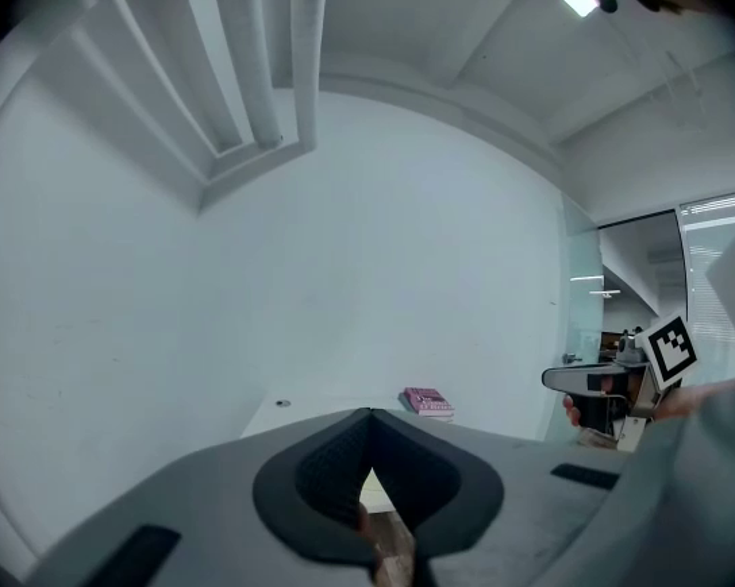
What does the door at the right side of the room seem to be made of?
It seems to be made of glass.

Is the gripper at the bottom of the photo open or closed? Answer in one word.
Closed

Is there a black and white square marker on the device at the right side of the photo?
Yes, a black and white square marker is on the device at the right.

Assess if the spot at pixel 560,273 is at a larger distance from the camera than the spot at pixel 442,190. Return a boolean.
true

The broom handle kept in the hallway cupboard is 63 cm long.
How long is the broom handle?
63 cm

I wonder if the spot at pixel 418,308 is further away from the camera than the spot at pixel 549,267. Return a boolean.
false

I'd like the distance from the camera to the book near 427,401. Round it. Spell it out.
thirty-two inches

